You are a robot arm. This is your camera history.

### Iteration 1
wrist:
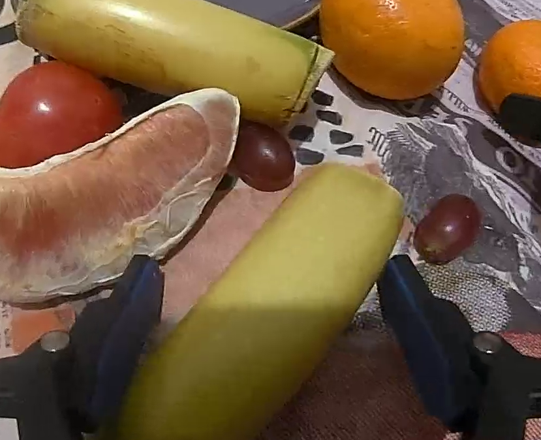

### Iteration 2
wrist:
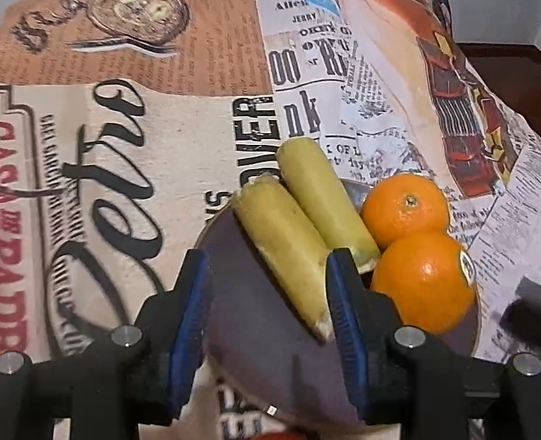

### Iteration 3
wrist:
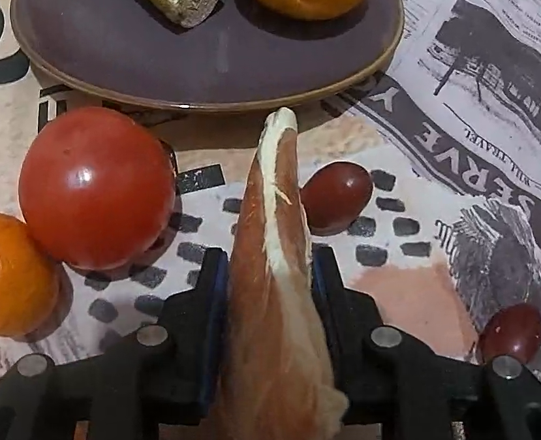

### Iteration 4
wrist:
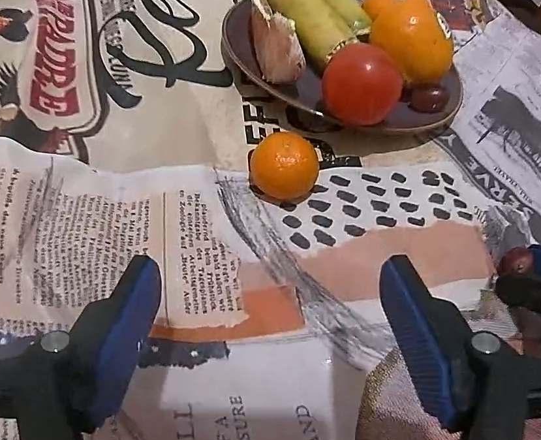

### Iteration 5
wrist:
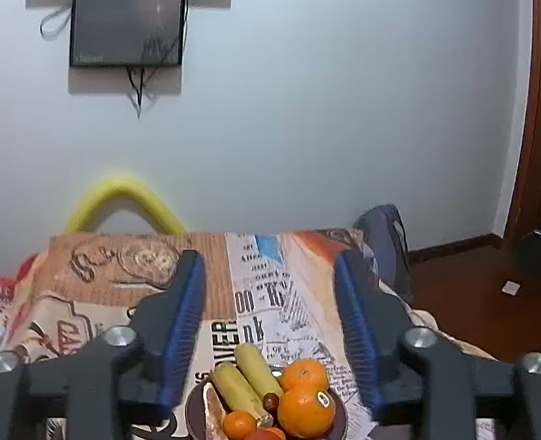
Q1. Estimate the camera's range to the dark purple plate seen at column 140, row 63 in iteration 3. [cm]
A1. 14.7 centimeters

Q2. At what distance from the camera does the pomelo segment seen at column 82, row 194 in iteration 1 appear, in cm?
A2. 10.7 centimeters

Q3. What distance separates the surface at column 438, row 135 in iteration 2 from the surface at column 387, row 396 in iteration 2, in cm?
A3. 35.5 centimeters

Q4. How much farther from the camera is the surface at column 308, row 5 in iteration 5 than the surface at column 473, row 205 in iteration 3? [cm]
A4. 125.9 centimeters

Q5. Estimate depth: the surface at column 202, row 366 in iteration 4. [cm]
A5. 16.0 centimeters

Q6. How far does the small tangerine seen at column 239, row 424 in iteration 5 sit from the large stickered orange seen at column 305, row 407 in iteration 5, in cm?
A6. 7.6 centimeters

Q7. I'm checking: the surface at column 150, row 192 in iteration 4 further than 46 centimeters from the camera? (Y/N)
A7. N

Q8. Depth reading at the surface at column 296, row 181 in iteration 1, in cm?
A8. 14.5 centimeters

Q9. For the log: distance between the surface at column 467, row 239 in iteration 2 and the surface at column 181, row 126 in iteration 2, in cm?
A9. 27.0 centimeters

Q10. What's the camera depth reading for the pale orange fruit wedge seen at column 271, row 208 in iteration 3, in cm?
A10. 9.9 centimeters

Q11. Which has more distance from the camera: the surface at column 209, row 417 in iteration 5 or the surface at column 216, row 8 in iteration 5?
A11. the surface at column 216, row 8 in iteration 5

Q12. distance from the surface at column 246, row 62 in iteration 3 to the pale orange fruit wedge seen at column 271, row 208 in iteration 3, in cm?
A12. 8.7 centimeters

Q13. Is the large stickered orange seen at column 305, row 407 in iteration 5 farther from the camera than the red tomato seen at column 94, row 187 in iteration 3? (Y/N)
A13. Y

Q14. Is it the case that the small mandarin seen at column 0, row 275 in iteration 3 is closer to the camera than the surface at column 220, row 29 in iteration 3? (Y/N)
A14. Y

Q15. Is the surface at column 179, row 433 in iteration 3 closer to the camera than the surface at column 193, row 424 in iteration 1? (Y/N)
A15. N

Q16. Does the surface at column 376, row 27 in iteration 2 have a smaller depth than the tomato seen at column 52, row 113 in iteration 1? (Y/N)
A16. N

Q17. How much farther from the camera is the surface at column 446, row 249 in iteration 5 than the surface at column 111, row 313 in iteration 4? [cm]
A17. 206.4 centimeters

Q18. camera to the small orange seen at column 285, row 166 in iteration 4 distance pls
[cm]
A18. 20.7 centimeters

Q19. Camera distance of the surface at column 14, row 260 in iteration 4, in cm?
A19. 16.6 centimeters

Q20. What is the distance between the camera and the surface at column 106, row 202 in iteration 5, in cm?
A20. 141.0 centimeters

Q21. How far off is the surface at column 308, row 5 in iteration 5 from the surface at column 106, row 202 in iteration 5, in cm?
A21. 109.3 centimeters

